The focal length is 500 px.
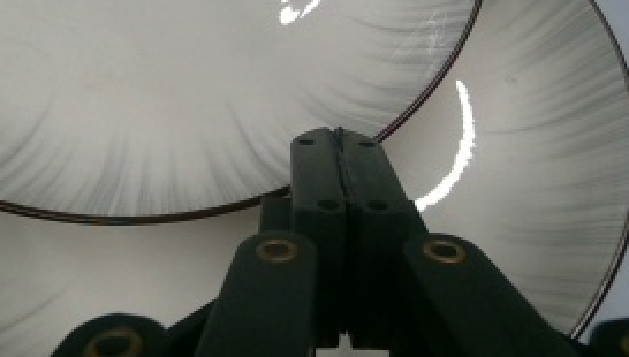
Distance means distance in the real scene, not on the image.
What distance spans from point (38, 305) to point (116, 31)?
0.087 m

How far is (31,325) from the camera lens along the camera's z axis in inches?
4.19

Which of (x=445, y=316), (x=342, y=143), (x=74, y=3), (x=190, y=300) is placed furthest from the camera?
(x=74, y=3)

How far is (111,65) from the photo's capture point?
15.0 centimetres

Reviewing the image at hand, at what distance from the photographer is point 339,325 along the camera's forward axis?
0.269 feet

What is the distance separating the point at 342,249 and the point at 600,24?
9.3 centimetres

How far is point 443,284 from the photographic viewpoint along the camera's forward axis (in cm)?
6.5

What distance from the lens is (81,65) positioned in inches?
5.84

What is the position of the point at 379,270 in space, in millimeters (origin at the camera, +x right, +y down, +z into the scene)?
(10, 14, 78)

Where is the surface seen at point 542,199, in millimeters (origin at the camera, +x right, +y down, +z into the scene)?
(53, 5, 119)

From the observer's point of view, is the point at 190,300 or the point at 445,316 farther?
the point at 190,300

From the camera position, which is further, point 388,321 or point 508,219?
point 508,219

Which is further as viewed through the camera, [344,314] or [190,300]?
[190,300]

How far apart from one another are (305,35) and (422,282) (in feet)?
0.357

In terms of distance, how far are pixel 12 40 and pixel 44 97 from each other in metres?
0.024

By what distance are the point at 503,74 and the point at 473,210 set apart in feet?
0.133

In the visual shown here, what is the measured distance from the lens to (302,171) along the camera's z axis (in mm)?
91

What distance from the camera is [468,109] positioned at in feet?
0.469

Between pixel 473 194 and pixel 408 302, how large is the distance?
0.231 feet

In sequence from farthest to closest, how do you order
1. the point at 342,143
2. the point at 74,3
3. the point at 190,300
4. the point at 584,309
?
the point at 74,3 > the point at 190,300 > the point at 342,143 > the point at 584,309

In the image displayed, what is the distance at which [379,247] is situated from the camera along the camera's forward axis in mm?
77

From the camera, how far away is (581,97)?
4.84 inches

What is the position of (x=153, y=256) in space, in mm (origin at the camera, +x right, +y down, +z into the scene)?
(-41, 20, 127)
